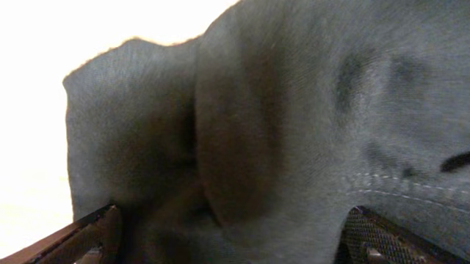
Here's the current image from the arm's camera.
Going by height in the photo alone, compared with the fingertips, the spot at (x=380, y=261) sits lower.
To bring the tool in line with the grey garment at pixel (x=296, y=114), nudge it right.
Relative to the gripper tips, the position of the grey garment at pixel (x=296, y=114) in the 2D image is higher.
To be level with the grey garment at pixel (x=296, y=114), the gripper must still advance 16 millimeters.
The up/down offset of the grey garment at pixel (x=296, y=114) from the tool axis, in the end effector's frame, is 38 millimeters up.
